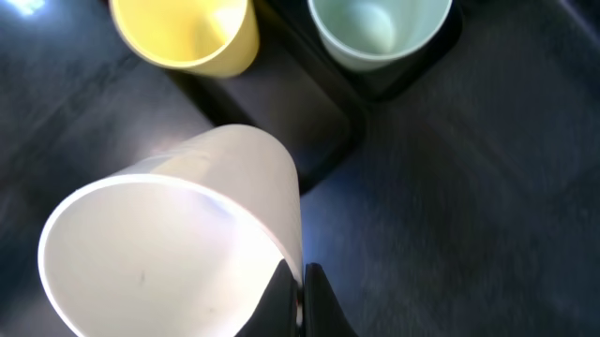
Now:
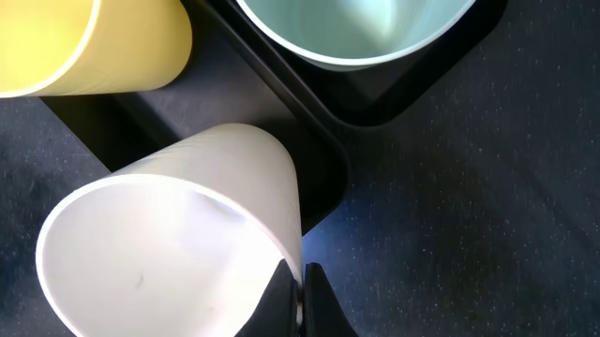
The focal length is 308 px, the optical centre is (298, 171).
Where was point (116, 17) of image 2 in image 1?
[243, 29]
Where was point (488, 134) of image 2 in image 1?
[456, 115]
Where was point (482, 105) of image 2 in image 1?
[451, 95]
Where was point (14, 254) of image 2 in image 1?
hidden
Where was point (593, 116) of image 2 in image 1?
[523, 103]
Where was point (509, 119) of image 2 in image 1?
[469, 104]
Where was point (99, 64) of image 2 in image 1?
[227, 55]
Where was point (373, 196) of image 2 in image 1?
[377, 158]
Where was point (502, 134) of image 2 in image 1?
[465, 115]
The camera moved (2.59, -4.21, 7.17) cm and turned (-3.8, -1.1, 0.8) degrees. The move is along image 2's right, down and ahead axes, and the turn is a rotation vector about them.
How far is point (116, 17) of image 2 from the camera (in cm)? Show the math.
Match in image 1: (243, 29)
Lens distortion: small
Corrected for the turn = (243, 29) rotated by (3.8, 1.1, -0.8) degrees = (245, 5)
Disparity in x = 245 - 116 = 129 px
Pixels from centre = 245 - 298 = -53 px
Depth = (focal length * move right - pixels from centre * move ahead) / disparity = (308 * 2.59 - (-53) * 7.17) / 129 = (797.72 - (-380.01)) / 129 = 1177.73 / 129 = 9.1 cm
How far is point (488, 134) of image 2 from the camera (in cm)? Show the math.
Match in image 1: (456, 115)
Lens distortion: small
Corrected for the turn = (456, 115) rotated by (3.8, 1.1, -0.8) degrees = (465, 91)
Disparity in y = 91 - 134 = -43 px
Pixels from centre = 91 - 171 = -80 px
Depth = (focal length * move down - pixels from centre * move ahead) / disparity = (308 * (-4.21) - (-80) * 7.17) / (-43) = (-1296.68 - (-573.6)) / (-43) = -723.08 / (-43) = 16.8 cm
